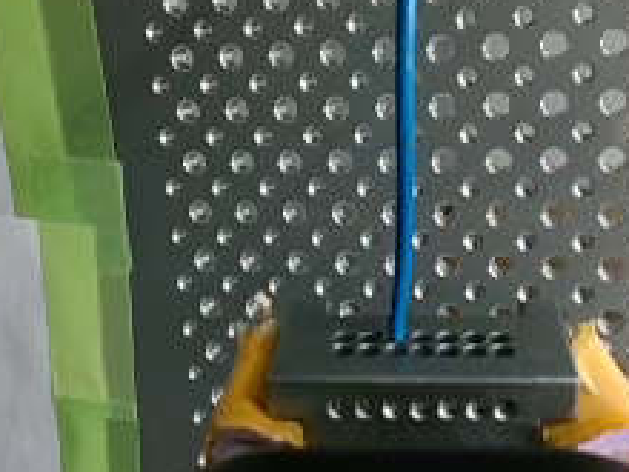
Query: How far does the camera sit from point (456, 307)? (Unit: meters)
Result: 0.325
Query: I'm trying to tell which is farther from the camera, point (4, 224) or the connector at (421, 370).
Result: point (4, 224)
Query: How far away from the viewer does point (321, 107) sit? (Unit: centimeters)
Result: 32.1
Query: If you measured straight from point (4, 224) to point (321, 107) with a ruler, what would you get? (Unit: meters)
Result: 0.153
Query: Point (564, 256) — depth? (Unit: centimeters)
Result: 30.5
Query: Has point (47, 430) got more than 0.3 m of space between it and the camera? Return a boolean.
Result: true
